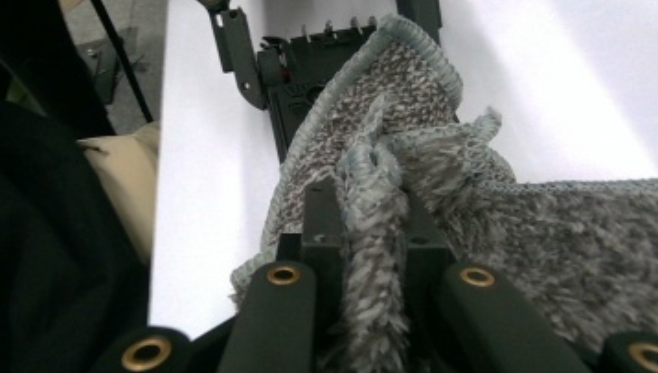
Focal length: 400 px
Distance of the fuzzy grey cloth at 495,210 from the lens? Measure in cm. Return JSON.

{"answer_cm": 11.7}

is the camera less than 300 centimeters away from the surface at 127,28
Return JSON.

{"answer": true}

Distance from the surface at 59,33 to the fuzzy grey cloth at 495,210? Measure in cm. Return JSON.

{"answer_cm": 43.1}

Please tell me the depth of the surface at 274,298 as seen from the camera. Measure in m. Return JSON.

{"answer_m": 0.063}

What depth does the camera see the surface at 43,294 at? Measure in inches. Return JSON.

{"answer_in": 9.0}

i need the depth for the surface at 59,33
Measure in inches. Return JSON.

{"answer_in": 14.7}

